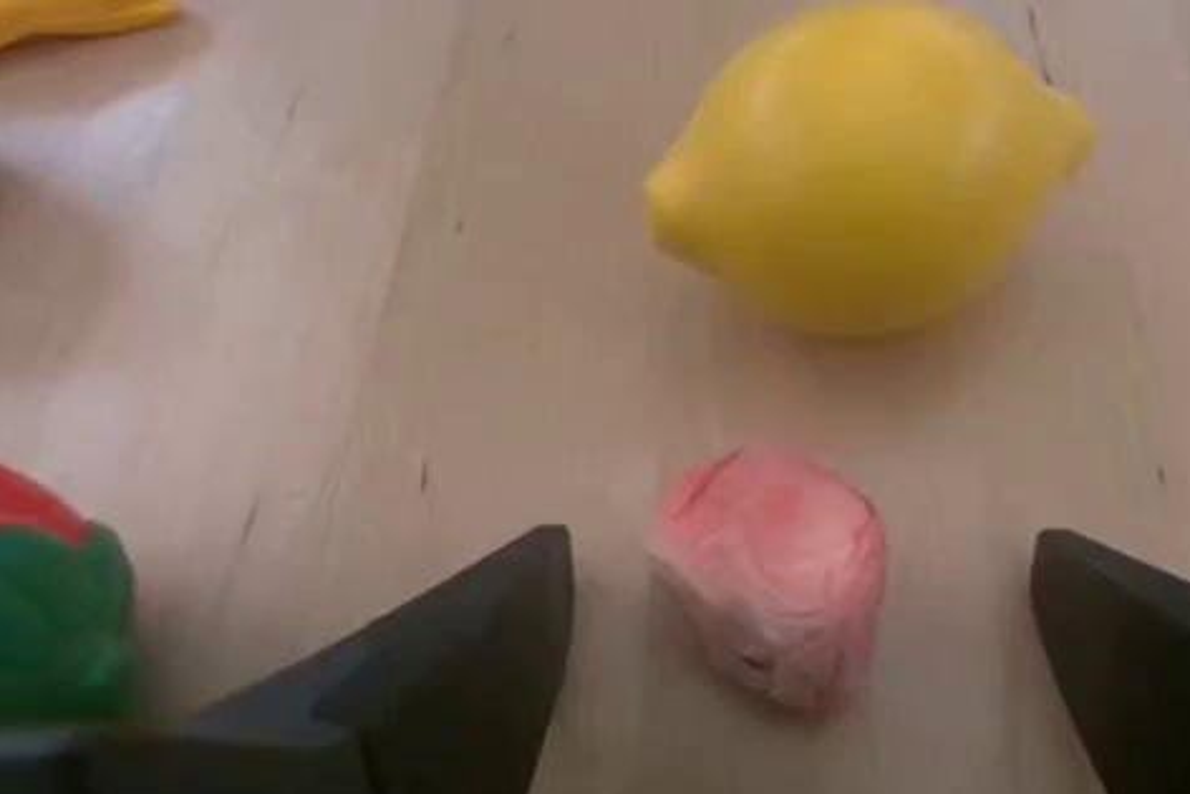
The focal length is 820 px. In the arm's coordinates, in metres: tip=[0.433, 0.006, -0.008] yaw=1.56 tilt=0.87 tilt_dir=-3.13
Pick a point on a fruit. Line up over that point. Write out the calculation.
Fruit: at (26, 581)
Spot straight below the gripper: (800, 586)
Offset right in the image ≈ -0.079 m
Offset up in the image ≈ -0.010 m
Image right, in the arm's axes = (cos(yaw), sin(yaw)) = (cos(1.56), sin(1.56)) = (0.011, 1.000)
Image up, in the arm's axes = (-sin(yaw), cos(yaw)) = (-1.000, 0.011)
Move = offset right × image right + offset up × image up = -0.079 × (0.011, 1.000) + (-0.010) × (-1.000, 0.011) = (0.009, -0.079) m
New position = tip + move = (0.433, 0.006) + (0.009, -0.079) = (0.442, -0.073) m
Distance to move = √(0.009² + (-0.079)²) = 0.080 m
Lined up before moving (within 0.02 m)? 0.080 ≥ 0.02, so no
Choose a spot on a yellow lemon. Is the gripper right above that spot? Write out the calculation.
Yellow lemon: at (871, 155)
Spot straight below the gripper: (800, 586)
Offset right in the image ≈ 0.009 m
Offset up in the image ≈ 0.042 m
Image right, in the arm's axes = (cos(yaw), sin(yaw)) = (cos(1.56), sin(1.56)) = (0.011, 1.000)
Image up, in the arm's axes = (-sin(yaw), cos(yaw)) = (-1.000, 0.011)
Move = offset right × image right + offset up × image up = 0.009 × (0.011, 1.000) + 0.042 × (-1.000, 0.011) = (-0.042, 0.009) m
New position = tip + move = (0.433, 0.006) + (-0.042, 0.009) = (0.391, 0.015) m
Distance to move = √((-0.042)² + 0.009²) = 0.043 m
Lined up (within 0.02 m)? 0.043 ≥ 0.02, so no
